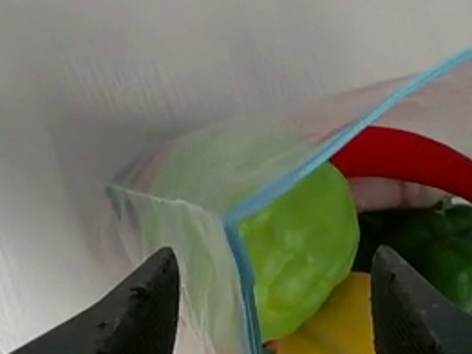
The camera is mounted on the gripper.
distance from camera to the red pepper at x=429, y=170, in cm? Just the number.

26.4

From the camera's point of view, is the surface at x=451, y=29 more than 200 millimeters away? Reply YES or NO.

YES

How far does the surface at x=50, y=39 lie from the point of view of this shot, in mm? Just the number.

345

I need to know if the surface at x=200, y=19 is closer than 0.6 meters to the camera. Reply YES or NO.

YES

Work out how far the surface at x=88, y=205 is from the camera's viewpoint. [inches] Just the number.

14.1

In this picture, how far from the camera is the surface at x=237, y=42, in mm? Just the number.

393

